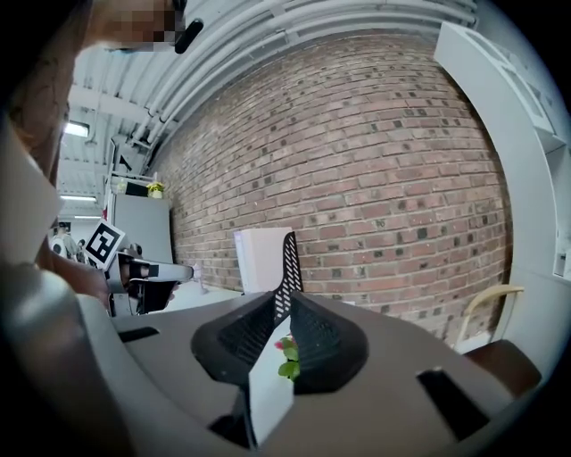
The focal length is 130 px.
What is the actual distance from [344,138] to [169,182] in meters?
1.769

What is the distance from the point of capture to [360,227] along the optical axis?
489mm

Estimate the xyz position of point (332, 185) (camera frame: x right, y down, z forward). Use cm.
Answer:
(19.0, -16.9, 53.2)

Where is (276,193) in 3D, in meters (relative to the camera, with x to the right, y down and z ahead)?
(-0.051, -0.158, 0.641)

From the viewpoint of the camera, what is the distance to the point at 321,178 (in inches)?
21.66

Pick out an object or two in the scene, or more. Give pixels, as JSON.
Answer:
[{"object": "flowers", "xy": [288, 358]}]

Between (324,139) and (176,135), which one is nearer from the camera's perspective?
(324,139)

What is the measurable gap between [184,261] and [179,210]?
0.482 metres

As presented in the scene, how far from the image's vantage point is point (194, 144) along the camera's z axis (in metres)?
0.998

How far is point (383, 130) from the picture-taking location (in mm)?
431

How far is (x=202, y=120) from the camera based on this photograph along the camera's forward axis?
38.79 inches

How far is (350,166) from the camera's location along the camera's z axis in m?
0.500

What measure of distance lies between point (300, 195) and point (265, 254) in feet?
1.026

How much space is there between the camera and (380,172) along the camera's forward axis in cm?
45.2

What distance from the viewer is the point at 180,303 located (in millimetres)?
570

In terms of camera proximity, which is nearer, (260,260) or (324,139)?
(260,260)

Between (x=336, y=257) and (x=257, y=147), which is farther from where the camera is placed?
(x=257, y=147)

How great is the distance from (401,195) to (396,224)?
0.380 ft
